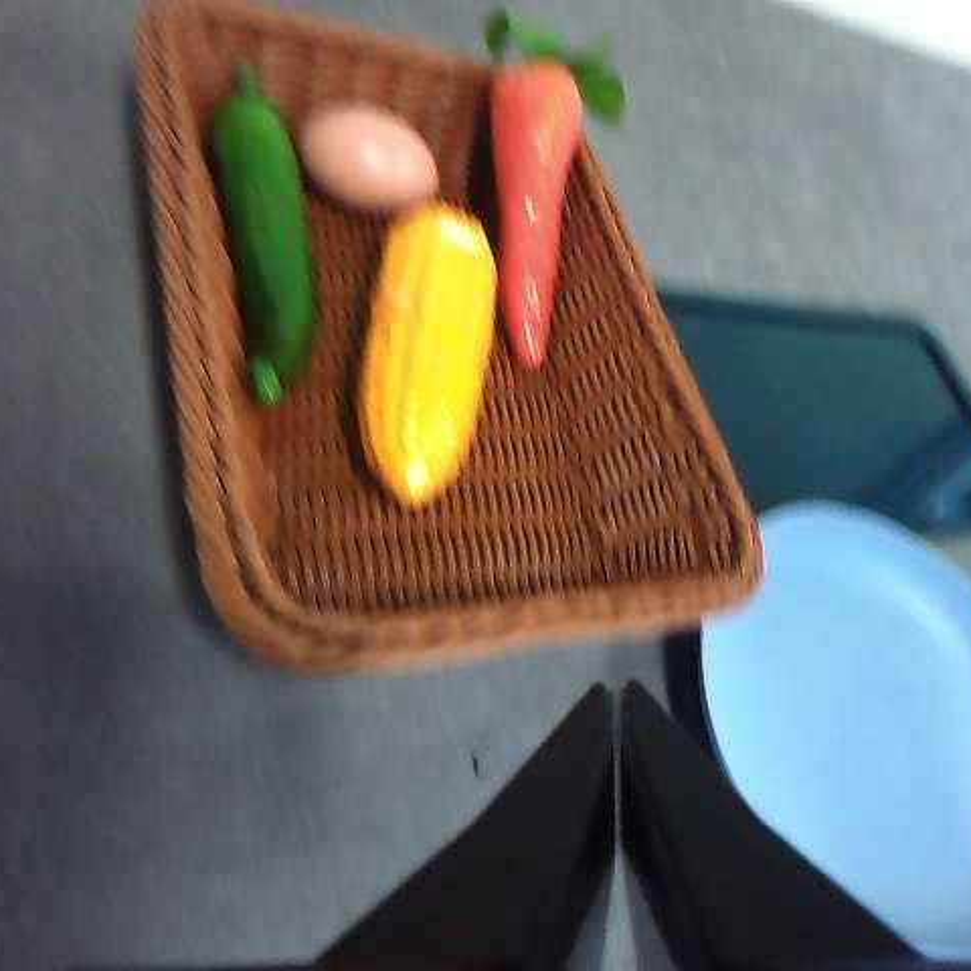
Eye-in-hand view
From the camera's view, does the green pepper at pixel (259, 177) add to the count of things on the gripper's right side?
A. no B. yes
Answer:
A
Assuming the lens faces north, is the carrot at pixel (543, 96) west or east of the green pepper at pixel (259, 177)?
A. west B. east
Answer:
B
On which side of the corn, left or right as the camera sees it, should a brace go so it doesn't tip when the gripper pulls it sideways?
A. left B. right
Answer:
B
